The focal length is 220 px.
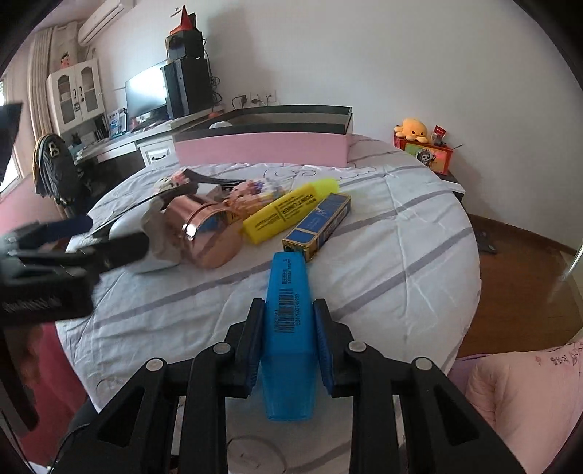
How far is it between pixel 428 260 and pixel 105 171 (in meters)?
2.129

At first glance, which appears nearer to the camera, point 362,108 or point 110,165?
point 362,108

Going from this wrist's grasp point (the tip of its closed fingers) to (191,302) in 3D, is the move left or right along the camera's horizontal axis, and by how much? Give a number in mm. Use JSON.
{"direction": "left", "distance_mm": 63}

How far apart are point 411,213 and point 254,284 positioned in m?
0.156

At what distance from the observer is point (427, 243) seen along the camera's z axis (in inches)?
6.10

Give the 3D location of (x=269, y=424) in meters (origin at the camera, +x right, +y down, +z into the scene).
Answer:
(-0.008, 0.078, 0.078)

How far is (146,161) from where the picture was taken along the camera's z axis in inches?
41.76

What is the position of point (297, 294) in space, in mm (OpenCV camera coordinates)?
(5, 23, 115)

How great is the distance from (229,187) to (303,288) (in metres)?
0.162

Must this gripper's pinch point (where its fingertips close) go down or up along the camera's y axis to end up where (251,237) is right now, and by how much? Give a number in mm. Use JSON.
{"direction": "up", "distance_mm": 45}

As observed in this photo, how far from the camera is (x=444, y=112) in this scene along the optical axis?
0.907m

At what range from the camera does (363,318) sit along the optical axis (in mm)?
115

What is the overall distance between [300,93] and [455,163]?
42.99 inches

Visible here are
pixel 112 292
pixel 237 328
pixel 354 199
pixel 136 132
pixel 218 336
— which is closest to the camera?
pixel 237 328

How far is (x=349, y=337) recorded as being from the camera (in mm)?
84

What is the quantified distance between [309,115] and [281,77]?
38.26 inches

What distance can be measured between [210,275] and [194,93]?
1.354 m

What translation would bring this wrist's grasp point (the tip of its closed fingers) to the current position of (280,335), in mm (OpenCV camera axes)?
(-4, 1, -36)

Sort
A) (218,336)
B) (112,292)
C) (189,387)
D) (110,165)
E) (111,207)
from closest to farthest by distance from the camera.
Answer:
(189,387) → (218,336) → (112,292) → (111,207) → (110,165)

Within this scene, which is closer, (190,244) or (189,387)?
(189,387)

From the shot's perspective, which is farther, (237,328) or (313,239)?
(313,239)

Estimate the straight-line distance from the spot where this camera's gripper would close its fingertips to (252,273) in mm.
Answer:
37

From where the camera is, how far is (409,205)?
0.197m

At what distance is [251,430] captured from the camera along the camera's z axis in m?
0.076

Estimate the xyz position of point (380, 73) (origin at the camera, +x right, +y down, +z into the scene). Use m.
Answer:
(0.529, -0.999, 0.901)

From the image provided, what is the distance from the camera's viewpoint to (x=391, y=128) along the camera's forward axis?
1106 millimetres

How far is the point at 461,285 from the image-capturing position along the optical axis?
12.3 centimetres
